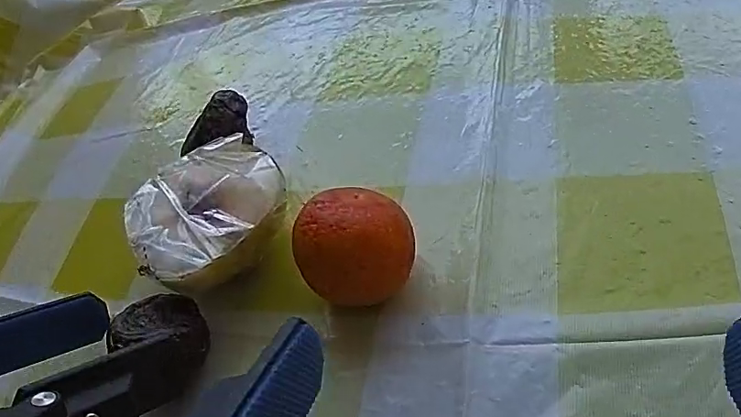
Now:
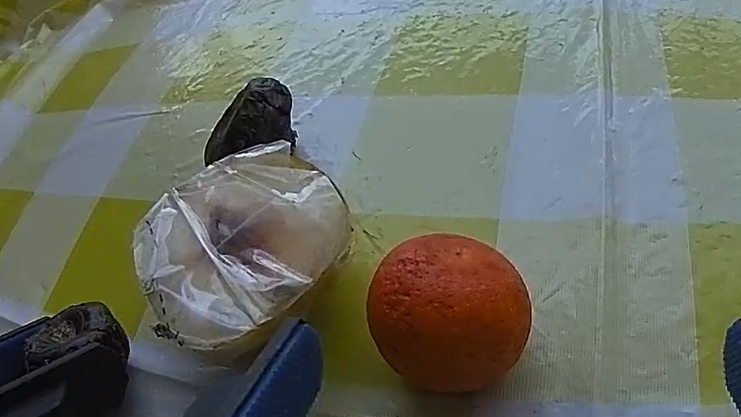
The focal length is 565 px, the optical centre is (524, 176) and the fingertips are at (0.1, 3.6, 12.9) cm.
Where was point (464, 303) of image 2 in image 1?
[354, 226]
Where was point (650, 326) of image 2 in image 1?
[520, 256]
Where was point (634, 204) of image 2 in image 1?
[513, 167]
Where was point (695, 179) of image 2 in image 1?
[568, 144]
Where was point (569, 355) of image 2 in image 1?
[452, 280]
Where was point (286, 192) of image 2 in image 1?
[238, 168]
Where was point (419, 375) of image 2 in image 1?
[327, 289]
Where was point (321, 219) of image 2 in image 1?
[262, 184]
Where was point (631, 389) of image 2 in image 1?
[501, 304]
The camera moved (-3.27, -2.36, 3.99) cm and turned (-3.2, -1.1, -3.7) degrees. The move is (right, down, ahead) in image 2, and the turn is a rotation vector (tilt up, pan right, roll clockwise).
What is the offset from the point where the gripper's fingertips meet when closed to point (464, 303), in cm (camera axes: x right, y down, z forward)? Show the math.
Match in image 1: (354, 226)
Lens distortion: small
With the camera's turn undone = (354, 226) rotated by (3.2, 1.1, 3.7) degrees = (364, 184)
Parallax in y = 184 − 303 = -119 px
Pixels from centre = 184 − 176 = 8 px
Depth = (focal length × move down − pixels from centre × move ahead) / parallax = (565 × (-2.36) − 8 × 3.99) / (-119) = (-1333.4 − 31.92) / (-119) = -1365.32 / (-119) = 11.5 cm
Right of the camera = (x − centre x) × depth / focal length = (464 − 524) × 11.5 / 565 = -1.2 cm
Down from the camera = (y − centre y) × depth / focal length = (303 − 176) × 11.5 / 565 = 2.6 cm
From the fingertips = (right, down, depth) − fingertips = (-1.2, 2.6, 11.5) − (0.1, 3.6, 12.9) = (-1.3, -1.0, -1.4) cm
If I closed now, would that point be between the fingertips? maybe
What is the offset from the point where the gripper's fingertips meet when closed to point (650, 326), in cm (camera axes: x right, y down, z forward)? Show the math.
Match in image 1: (520, 256)
Lens distortion: small
With the camera's turn undone = (520, 256) rotated by (3.2, 1.1, 3.7) degrees = (527, 224)
Parallax in x = 527 − 650 = -123 px
Pixels from centre = 527 − 524 = 3 px
Depth = (focal length × move right − pixels from centre × move ahead) / parallax = (565 × (-3.27) − 3 × 3.99) / (-123) = (-1847.55 − 11.97) / (-123) = -1859.52 / (-123) = 15.1 cm
Right of the camera ≈ 3.5 cm
Down from the camera ≈ 4.2 cm
From the fingertips = (right, down, depth) − fingertips = (3.5, 4.2, 15.1) − (0.1, 3.6, 12.9) = (3.4, 0.6, 2.2) cm
If I closed now, would that point be between the fingertips? no
